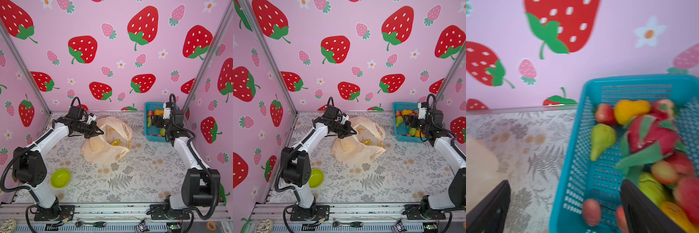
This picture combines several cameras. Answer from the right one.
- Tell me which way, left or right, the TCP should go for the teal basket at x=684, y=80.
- right
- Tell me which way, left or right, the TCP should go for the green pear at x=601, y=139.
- right
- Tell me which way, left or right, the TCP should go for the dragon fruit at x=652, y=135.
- right
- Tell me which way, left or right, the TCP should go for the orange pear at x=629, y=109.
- right
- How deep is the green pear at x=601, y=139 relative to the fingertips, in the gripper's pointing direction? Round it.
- 19cm
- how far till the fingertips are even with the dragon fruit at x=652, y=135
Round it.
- 14cm
